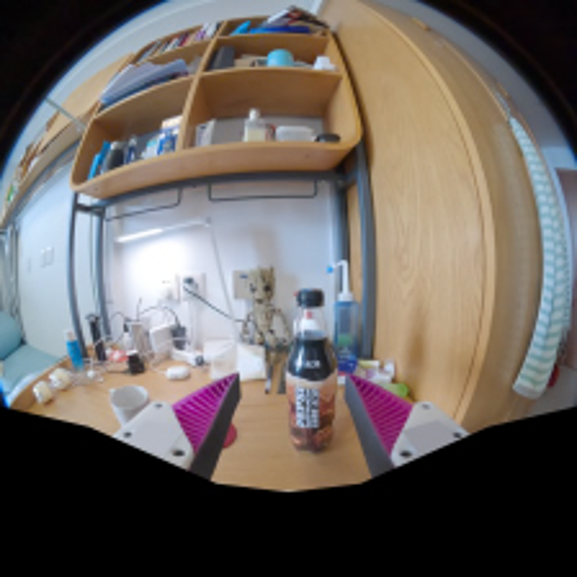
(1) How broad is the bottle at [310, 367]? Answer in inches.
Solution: 2.3
